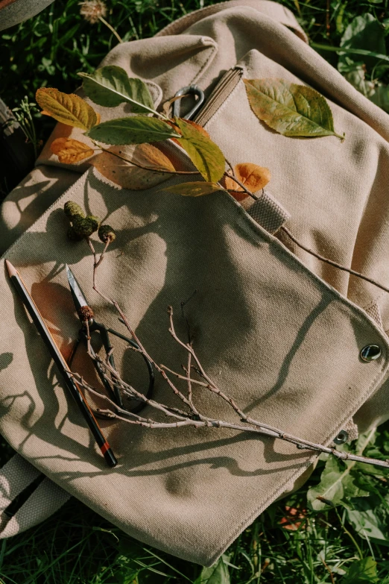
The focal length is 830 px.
depth at the pencil: 61 cm
real-world larger the scissors/the scissor handle located at column 112, row 361: the scissors
spatial distance the pencil located at column 60, row 364 to the scissors located at column 106, row 343: 4 cm
approx. length of the pencil: 17 cm
